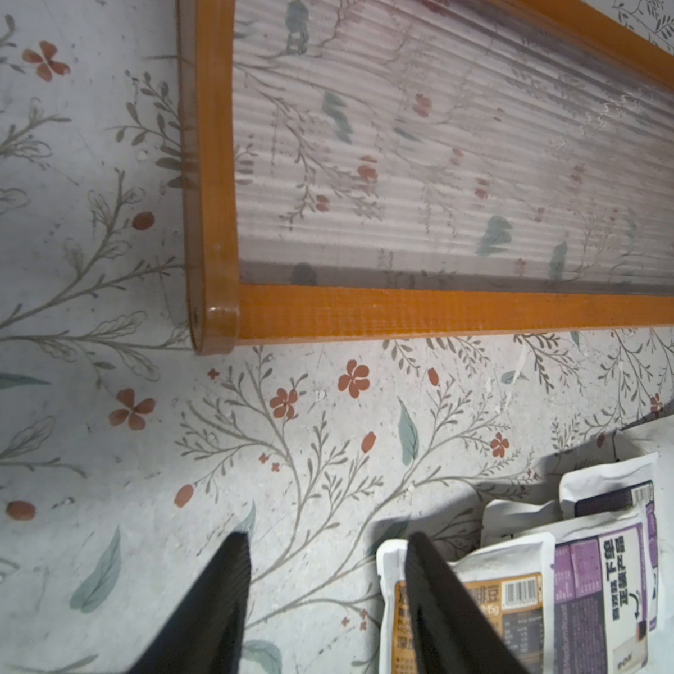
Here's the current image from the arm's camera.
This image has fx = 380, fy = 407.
fingers -> the orange-brown pouch @ column 504, row 608: lateral, vertical, depth in inches?
right 3.3 inches, then down 3.9 inches, then forward 1.7 inches

